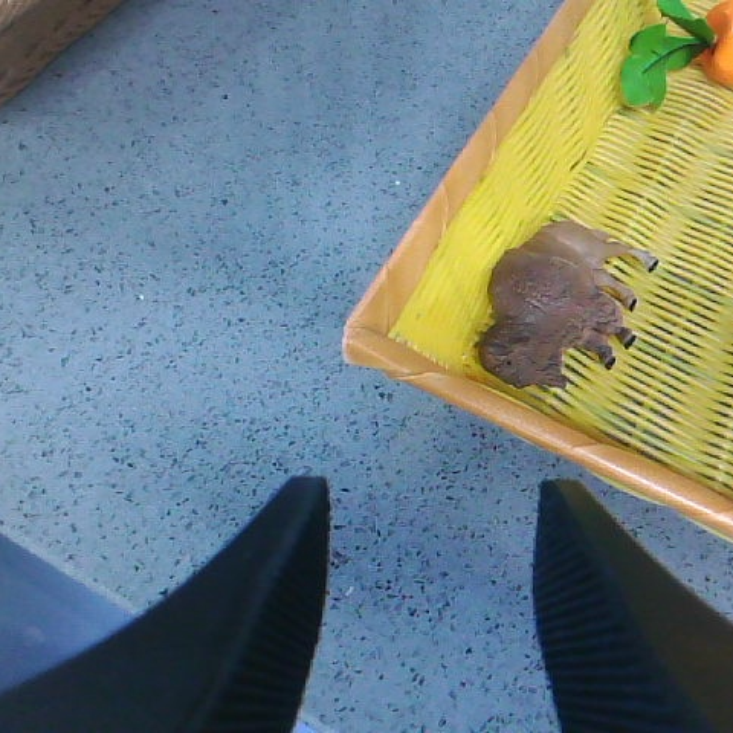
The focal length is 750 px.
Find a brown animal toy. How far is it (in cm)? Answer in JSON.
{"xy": [552, 286], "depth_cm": 29.3}
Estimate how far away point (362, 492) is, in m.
0.294
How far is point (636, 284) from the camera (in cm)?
33.8
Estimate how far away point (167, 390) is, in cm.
31.2
